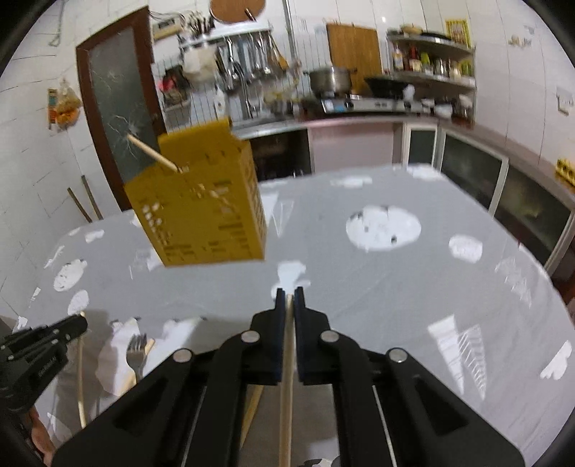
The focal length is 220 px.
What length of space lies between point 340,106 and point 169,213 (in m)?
1.039

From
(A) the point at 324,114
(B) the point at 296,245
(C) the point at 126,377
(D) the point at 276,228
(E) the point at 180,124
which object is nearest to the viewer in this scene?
(C) the point at 126,377

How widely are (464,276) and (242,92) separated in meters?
1.461

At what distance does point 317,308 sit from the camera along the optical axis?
0.686 ft

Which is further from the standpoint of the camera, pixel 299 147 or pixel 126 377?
pixel 299 147

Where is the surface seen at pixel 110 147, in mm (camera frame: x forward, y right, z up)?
(1159, -1325, 659)

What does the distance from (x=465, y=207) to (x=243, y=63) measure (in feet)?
4.626

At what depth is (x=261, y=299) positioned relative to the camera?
22.6 cm

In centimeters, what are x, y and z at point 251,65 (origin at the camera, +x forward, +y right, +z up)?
(107.6, -23.4, 107.6)

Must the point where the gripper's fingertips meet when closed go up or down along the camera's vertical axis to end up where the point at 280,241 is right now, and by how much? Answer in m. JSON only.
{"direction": "up", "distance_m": 0.029}

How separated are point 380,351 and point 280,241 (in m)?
0.184

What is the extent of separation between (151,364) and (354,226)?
302 millimetres

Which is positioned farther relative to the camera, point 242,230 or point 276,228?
point 276,228

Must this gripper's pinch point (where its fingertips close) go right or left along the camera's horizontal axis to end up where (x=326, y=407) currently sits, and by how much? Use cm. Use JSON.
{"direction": "right", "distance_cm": 2.9}

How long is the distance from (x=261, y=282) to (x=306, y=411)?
147 mm

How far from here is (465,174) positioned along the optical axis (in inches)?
39.69

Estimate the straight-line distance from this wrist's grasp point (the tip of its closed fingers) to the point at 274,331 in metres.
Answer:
0.048

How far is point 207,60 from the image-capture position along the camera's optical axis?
36.37 inches

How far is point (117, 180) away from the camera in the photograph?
1.312 meters

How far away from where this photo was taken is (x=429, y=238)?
0.258 metres

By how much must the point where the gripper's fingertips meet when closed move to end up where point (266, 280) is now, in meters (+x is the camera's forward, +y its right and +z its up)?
(0.117, -0.026, -0.013)

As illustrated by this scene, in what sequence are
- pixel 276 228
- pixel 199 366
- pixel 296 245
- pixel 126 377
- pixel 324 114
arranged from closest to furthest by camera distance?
pixel 199 366 → pixel 126 377 → pixel 296 245 → pixel 276 228 → pixel 324 114

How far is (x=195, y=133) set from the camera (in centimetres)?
24.4

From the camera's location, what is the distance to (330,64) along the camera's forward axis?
1.203 metres

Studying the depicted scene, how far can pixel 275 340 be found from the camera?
0.250ft

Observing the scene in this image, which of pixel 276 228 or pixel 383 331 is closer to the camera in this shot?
pixel 383 331

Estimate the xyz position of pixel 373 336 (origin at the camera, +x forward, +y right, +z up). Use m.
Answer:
(0.176, 0.077, -0.091)
